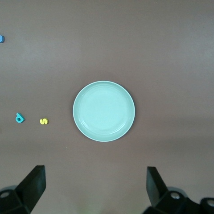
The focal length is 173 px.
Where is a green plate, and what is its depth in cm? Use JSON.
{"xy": [104, 111], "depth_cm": 57.0}
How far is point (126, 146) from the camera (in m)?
0.59
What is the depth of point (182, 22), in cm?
52.0
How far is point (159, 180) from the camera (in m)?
0.12
